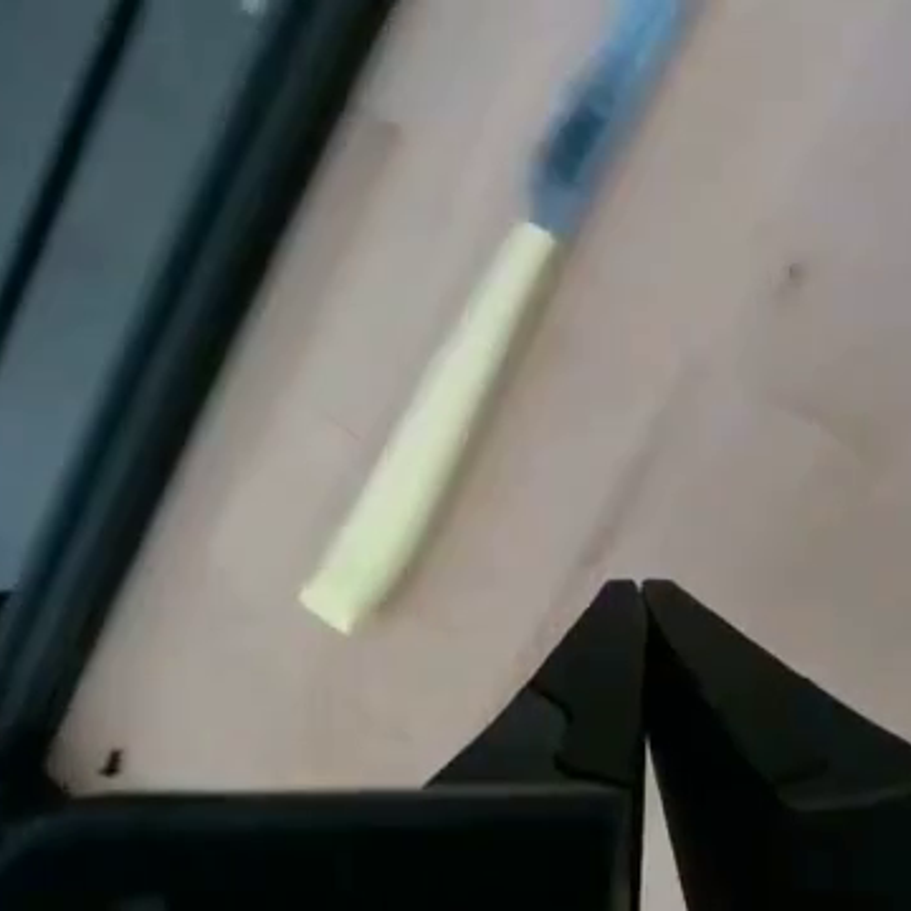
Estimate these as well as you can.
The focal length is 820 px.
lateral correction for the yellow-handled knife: 5.6 centimeters to the left
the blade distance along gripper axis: 10.8 centimeters
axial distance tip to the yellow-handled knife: 9.3 centimeters
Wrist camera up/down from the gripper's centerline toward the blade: up
